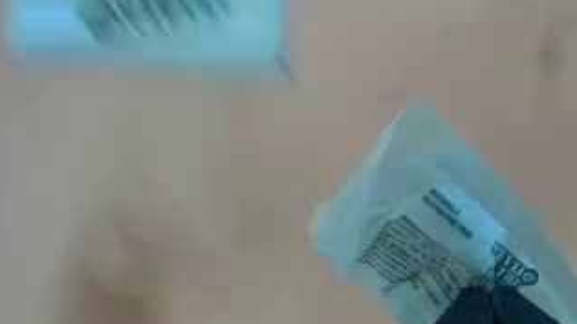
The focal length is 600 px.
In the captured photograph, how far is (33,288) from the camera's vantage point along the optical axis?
0.160m

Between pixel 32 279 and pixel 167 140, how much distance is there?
5.0 cm

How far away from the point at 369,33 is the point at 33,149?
8.4 cm

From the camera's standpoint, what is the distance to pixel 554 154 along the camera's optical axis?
0.134 meters

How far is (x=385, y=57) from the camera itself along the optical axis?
0.455ft

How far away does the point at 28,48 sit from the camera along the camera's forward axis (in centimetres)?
15.2

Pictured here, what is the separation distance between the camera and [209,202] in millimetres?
150

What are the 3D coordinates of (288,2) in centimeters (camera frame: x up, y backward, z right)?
(3.6, -14.1, 0.1)

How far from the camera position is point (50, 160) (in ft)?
0.509

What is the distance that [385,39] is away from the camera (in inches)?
5.45

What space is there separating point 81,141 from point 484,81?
0.096m

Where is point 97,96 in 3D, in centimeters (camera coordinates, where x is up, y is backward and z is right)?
(1.5, -15.1, -4.3)

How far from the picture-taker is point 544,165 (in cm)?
13.5

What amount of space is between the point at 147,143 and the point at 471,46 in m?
0.080

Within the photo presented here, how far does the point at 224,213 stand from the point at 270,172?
15 mm

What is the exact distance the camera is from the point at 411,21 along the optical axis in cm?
13.7

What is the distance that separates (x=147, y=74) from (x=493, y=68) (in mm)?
80

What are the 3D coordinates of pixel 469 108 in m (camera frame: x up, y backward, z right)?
(0.013, -0.136, 0.043)
